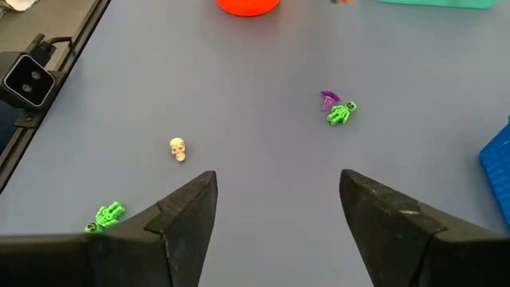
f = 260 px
[request] how far is the hand from the cream skull at the finger tips
In inches, please.
[reply] approximately 6.8 inches
[request] How much approach distance remains between the fingertips and the purple trinket in inches?
[reply] approximately 7.6 inches
[request] Is the tool tip left of the purple trinket?
[reply] yes
